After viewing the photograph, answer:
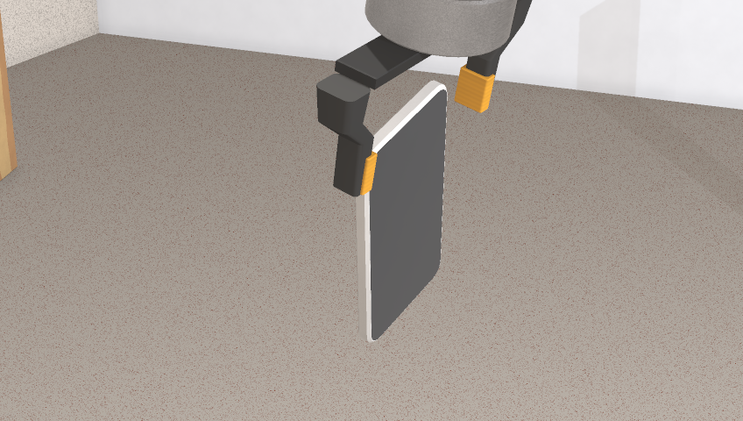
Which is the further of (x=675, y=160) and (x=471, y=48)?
(x=675, y=160)

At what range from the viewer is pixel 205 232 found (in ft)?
8.93

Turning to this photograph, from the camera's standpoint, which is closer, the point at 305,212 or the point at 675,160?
the point at 305,212

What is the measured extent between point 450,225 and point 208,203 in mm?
500

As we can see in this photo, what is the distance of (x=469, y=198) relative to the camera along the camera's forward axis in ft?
9.43

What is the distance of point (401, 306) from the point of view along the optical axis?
756 millimetres

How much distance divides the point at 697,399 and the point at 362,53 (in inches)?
62.50

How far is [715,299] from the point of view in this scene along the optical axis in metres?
2.41

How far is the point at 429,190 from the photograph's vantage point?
71.9 centimetres

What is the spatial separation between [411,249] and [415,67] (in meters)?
3.06

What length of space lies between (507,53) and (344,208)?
982mm

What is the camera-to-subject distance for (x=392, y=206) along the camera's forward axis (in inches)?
27.14

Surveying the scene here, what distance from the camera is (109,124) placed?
336.4cm

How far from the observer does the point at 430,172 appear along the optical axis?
2.329 ft

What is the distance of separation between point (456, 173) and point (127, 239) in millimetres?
733

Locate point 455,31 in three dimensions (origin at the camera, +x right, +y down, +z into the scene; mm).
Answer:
(36, -78, 616)

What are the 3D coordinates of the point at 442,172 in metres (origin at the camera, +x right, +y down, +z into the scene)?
(0.036, -0.019, 0.722)

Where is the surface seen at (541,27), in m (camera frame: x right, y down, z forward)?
(0.427, -0.460, 3.572)

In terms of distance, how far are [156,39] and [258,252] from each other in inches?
64.70

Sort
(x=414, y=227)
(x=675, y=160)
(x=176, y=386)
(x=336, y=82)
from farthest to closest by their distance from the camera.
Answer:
(x=675, y=160), (x=176, y=386), (x=414, y=227), (x=336, y=82)

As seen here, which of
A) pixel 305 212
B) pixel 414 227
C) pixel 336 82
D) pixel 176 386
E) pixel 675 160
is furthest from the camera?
pixel 675 160

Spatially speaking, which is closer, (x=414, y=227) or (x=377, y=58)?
(x=377, y=58)

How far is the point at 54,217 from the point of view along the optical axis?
281.0 cm
